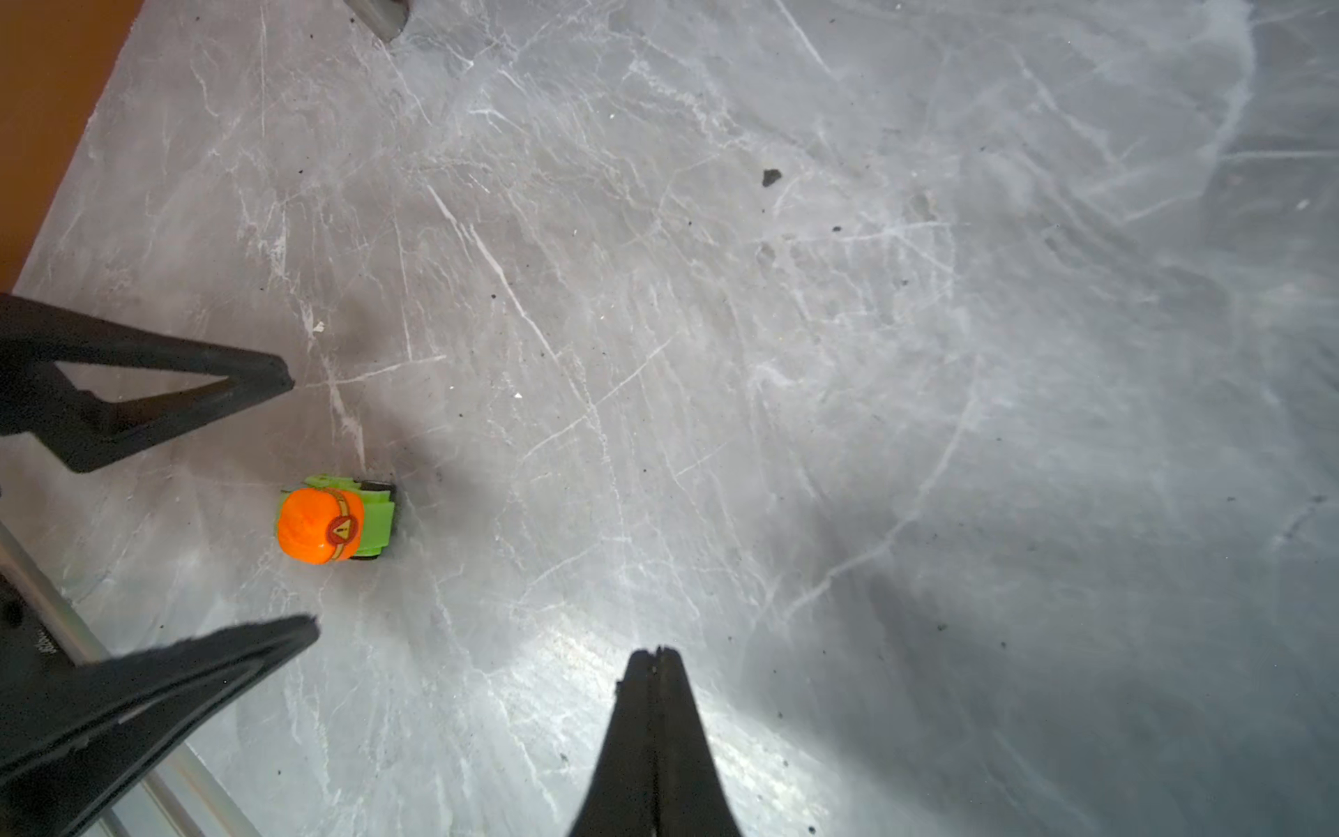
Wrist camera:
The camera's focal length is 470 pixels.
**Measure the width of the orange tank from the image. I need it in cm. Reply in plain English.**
To grasp the orange tank, the gripper must open about 3.1cm.

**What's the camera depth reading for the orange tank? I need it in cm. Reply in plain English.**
The camera depth at the orange tank is 17.4cm.

